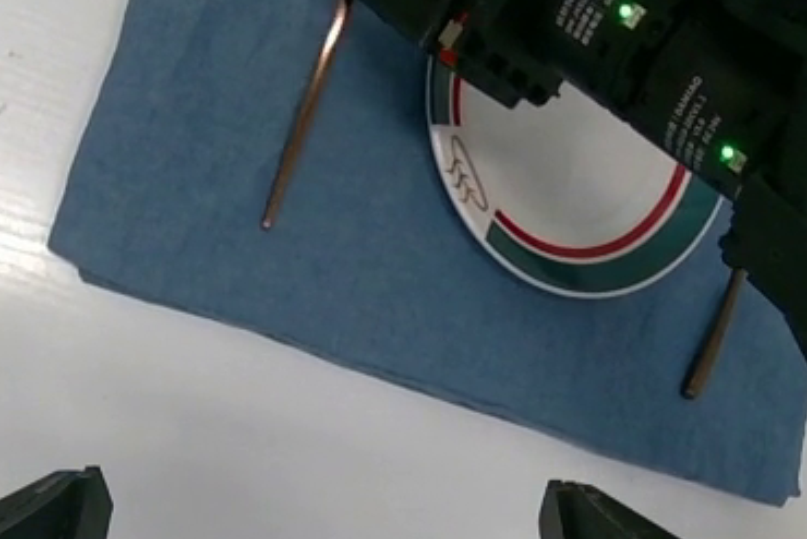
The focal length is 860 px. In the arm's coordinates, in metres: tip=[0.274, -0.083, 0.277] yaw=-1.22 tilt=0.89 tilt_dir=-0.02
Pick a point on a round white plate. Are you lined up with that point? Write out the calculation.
Round white plate: pixel (594, 273)
Where the gripper would land if lowered vertically: (104, 394)
Gap right in the image ~ 0.258 m
Gap up in the image ~ 0.063 m
Image right, in the arm's axes = (cos(yaw), sin(yaw)) = (cos(-1.22), sin(-1.22)) = (0.344, -0.939)
Image up, in the arm's axes = (-sin(yaw), cos(yaw)) = (0.939, 0.344)
Move = gap right * image right + gap up * image up = 0.258 * (0.344, -0.939) + 0.063 * (0.939, 0.344) = (0.148, -0.221) m
New position = tip + move = (0.274, -0.083) + (0.148, -0.221) = (0.422, -0.304) m
Length of the move = sqrt(0.148**2 + (-0.221)**2) = 0.266 m
Lined up (within 0.02 m)? 0.266 >= 0.02, so no
